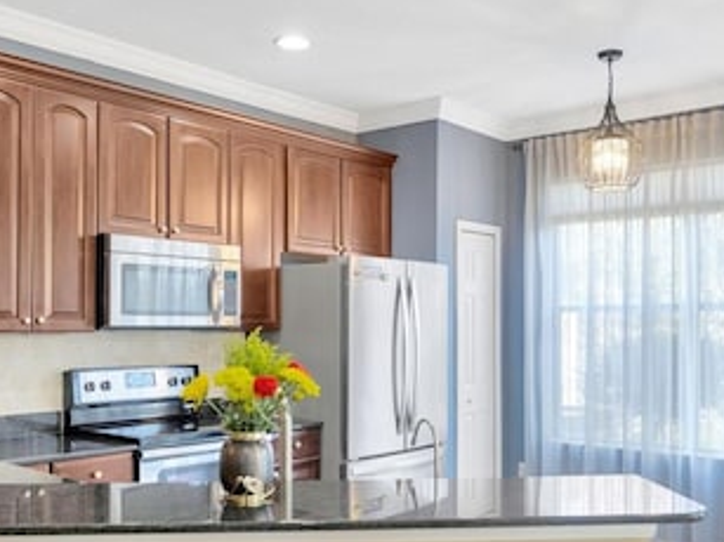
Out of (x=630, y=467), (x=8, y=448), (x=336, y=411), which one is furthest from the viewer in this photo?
(x=630, y=467)

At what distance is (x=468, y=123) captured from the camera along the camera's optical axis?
205 inches

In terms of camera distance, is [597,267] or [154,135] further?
[597,267]

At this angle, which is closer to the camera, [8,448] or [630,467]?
[8,448]

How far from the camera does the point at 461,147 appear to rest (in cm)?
519

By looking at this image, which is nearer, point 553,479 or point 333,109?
point 553,479

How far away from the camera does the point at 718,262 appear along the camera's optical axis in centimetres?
467

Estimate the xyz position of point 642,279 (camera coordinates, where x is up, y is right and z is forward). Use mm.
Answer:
(-57, 1662, 4910)

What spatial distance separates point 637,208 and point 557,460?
5.37 feet

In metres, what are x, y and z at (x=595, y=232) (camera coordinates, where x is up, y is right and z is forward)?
(0.23, 1.44, 5.14)

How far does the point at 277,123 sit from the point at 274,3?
123 cm

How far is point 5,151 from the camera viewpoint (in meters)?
3.37

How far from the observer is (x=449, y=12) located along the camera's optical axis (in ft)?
12.0

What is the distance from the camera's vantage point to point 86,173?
3.66m

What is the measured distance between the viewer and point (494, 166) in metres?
5.51

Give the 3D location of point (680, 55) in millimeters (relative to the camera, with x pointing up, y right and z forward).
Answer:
(1060, 1580, 4209)

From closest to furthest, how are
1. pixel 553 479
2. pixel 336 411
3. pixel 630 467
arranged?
pixel 553 479
pixel 336 411
pixel 630 467

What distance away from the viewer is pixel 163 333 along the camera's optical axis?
4.32 m

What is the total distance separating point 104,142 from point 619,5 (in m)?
2.30

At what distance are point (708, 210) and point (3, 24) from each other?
3725 millimetres

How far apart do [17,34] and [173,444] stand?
6.24ft

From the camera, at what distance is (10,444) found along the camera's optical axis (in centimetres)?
350

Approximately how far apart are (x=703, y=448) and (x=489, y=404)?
1.33 m
